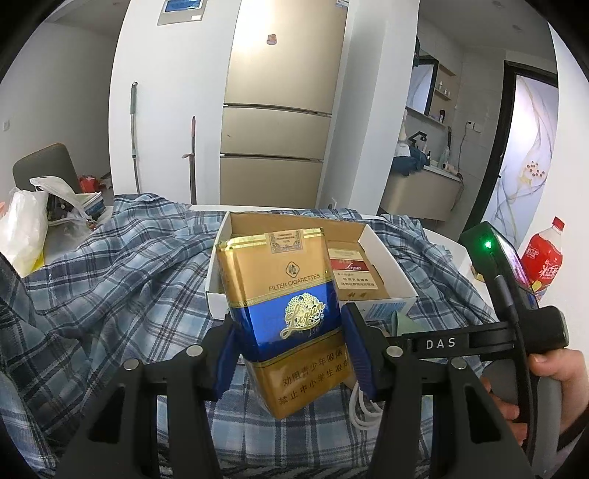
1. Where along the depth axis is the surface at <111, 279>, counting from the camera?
20.9 cm.
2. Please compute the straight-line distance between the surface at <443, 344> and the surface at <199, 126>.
163.7 cm.
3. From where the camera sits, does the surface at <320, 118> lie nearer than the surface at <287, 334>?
No.
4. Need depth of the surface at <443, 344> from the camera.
12.0 cm.
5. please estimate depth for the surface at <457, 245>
50.1 cm.
